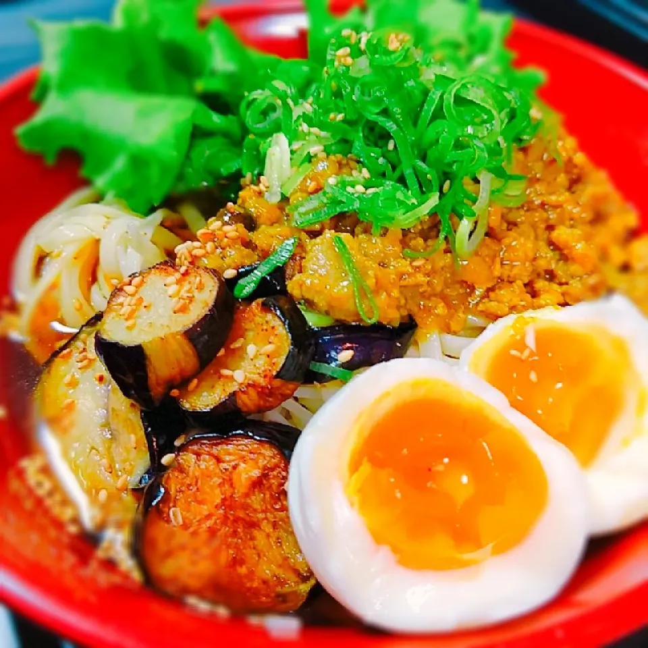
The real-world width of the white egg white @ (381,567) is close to five centimetres.
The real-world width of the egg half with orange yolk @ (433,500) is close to four centimetres.
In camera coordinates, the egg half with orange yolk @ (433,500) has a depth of sixteen centimetres.
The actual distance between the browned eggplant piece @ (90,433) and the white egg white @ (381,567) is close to six centimetres.
